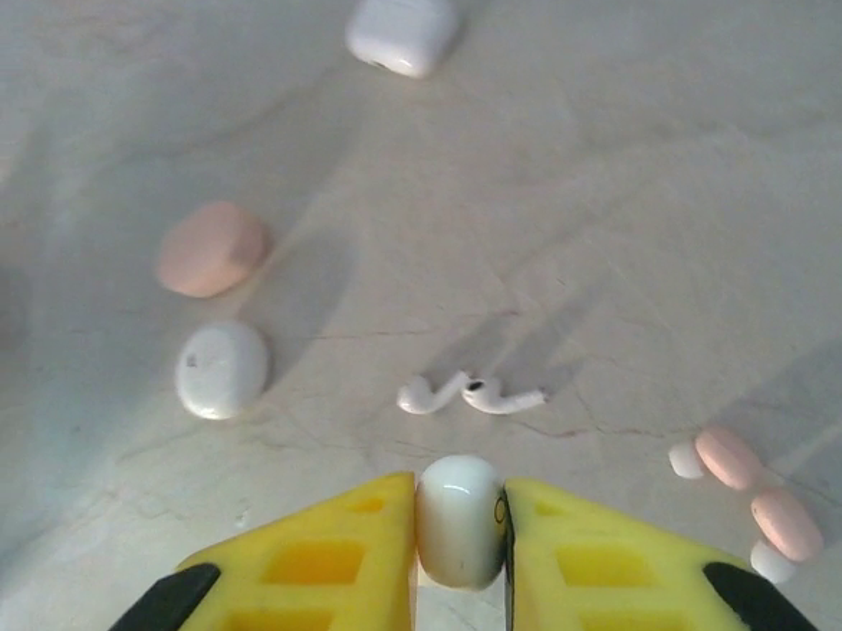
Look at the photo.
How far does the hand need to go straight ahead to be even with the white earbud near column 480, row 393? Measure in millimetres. 111 millimetres
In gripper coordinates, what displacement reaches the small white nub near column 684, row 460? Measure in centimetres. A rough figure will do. right: 8 centimetres; down: 7 centimetres; forward: 8 centimetres
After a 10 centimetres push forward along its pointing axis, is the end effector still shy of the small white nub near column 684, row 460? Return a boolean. false
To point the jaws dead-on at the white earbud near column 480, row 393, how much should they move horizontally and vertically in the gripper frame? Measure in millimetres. right: 9 millimetres; down: 58 millimetres
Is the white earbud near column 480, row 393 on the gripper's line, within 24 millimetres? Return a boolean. false
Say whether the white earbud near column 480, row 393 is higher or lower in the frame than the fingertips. higher
